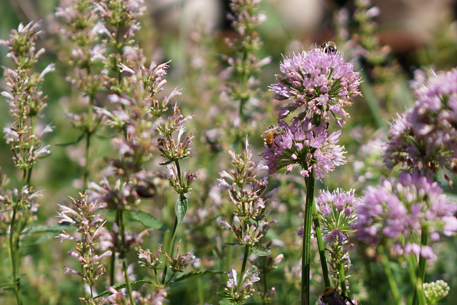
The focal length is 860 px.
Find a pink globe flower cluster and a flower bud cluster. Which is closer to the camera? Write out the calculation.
Pink globe flower cluster: at (316, 104), depth ≈ 41.6 cm
Flower bud cluster: at (250, 9), depth ≈ 55.5 cm
Depths: 41.6 < 55.5
Closer: pink globe flower cluster
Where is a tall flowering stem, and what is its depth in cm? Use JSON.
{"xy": [22, 143], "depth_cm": 48.3}
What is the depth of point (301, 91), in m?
0.42
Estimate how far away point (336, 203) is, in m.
0.44
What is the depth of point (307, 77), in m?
0.42
